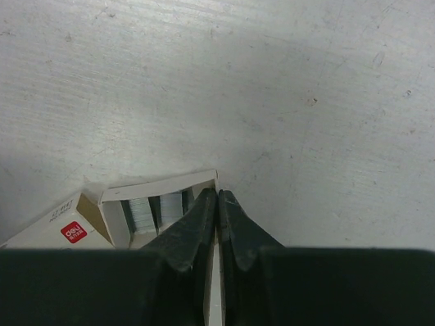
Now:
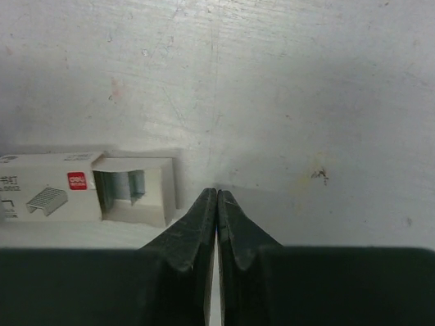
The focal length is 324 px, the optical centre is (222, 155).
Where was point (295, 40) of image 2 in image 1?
[360, 183]
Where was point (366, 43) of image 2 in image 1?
[415, 187]
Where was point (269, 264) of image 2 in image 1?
on the gripper
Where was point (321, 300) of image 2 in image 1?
on the gripper
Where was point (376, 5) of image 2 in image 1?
[426, 160]
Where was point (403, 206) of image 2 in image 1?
hidden
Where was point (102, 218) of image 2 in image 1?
out of view
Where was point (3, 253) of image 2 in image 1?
on the gripper
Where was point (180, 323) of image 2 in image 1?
on the gripper
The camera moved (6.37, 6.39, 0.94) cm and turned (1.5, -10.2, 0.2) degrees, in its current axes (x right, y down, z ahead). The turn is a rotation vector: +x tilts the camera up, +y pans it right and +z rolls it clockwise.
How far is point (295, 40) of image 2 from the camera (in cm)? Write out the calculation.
Match in image 1: (360, 183)
Lens distortion: small
With the camera's turn undone = (360, 183) rotated by (-1.5, 10.2, -0.2) degrees = (435, 194)
Shift in y = 194 - 40 = 154 px
Pixels from centre = 194 - 155 = 39 px
Depth = (focal length × move down - pixels from centre × move ahead) / shift = (324 × 6.39 - 39 × 0.94) / 154 = (2070.36 - 36.66) / 154 = 2033.7 / 154 = 13.2 cm
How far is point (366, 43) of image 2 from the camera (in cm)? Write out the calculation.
Match in image 1: (415, 187)
Lens distortion: small
With the camera's turn undone = (415, 187) rotated by (-1.5, 10.2, -0.2) degrees = (504, 200)
Shift in y = 200 - 43 = 157 px
Pixels from centre = 200 - 155 = 45 px
Depth = (focal length × move down - pixels from centre × move ahead) / shift = (324 × 6.39 - 45 × 0.94) / 157 = (2070.36 - 42.3) / 157 = 2028.06 / 157 = 12.9 cm
